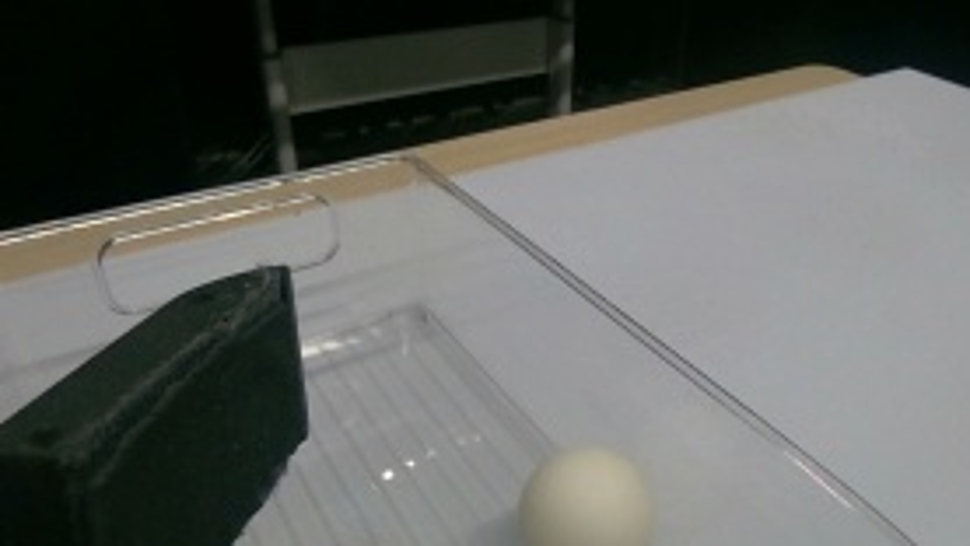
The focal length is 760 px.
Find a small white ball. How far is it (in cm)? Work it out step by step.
Location: (586, 516)
Endpoints: (520, 519), (653, 519)
Size in the image = 653 − 520 = 133 px
Real size ≈ 3.9 cm
Depth = focal length × real size / size in the image = 760 × 3.9 / 133 = 22.3 cm
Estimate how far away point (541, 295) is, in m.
0.266
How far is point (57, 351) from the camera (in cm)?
28.6
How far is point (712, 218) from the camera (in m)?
0.459
